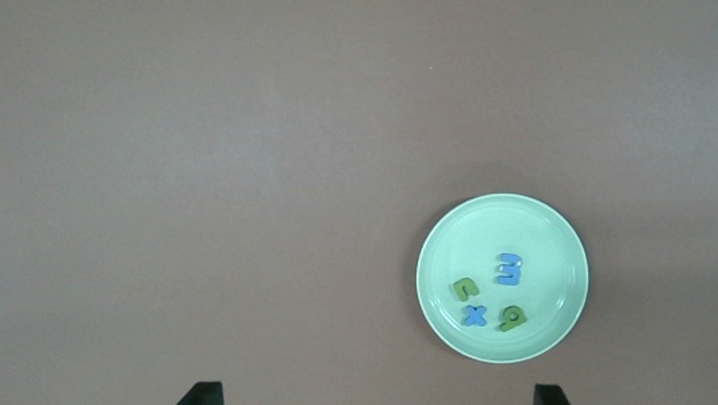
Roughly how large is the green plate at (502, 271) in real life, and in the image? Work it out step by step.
Real span ≈ 19.9 cm
Opposite edges: (417, 278), (587, 278)
Span in pixels = 587 − 417 = 170 px
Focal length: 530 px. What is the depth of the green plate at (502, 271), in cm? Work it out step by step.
Depth = focal length × real span / span in pixels = 530 × 19.9 / 170 = 62.0 cm
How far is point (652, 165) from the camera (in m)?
0.625
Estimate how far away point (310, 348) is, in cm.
64.6
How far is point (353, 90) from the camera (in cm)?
62.2
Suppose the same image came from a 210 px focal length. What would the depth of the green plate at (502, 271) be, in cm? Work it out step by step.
Depth = focal length × real span / span in pixels = 210 × 19.9 / 170 = 24.6 cm
